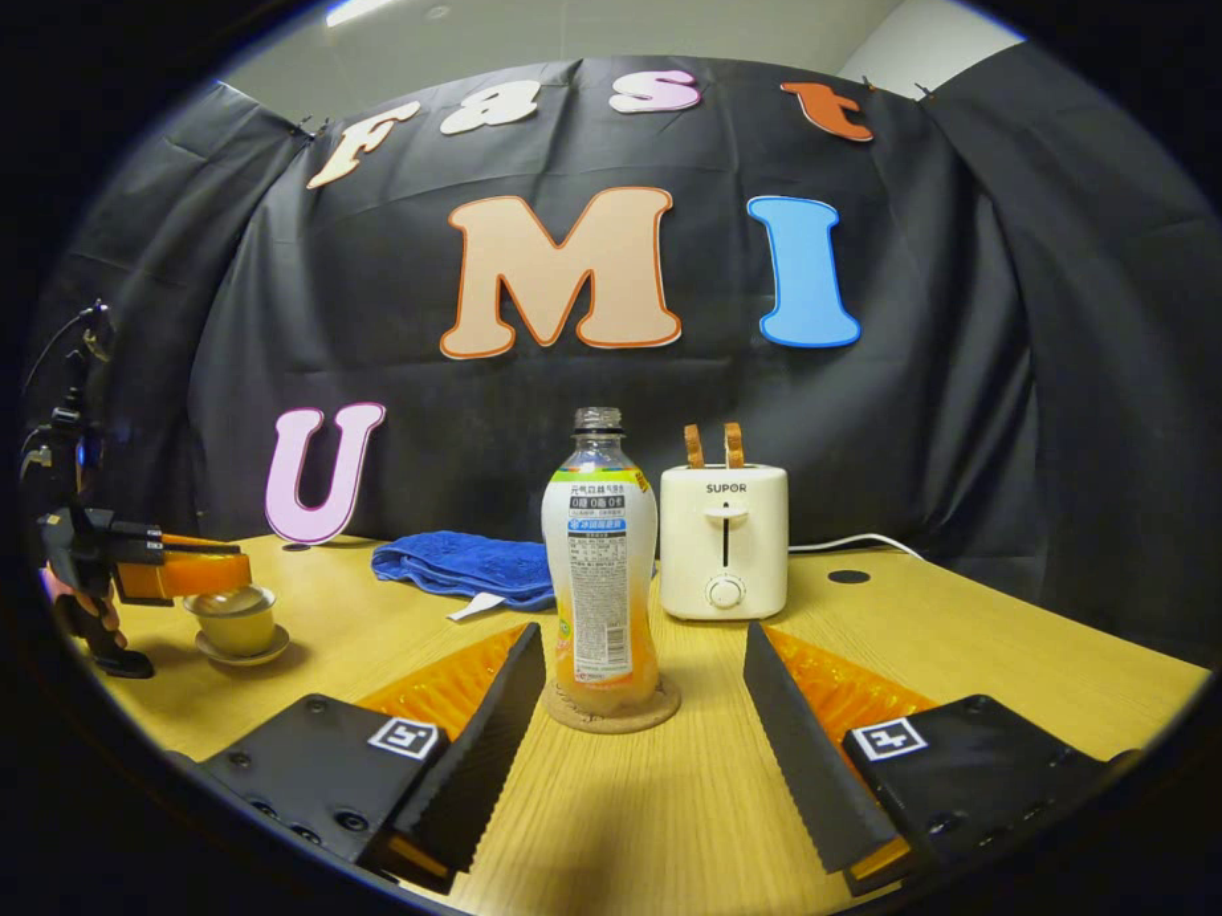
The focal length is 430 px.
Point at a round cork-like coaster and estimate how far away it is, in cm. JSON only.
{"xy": [638, 719], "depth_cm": 23.0}
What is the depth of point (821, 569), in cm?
57.1
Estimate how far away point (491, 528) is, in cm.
69.5
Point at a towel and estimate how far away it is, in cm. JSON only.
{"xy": [456, 562], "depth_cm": 51.6}
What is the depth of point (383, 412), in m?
0.679
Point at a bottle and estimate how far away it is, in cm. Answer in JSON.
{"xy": [597, 503], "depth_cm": 21.9}
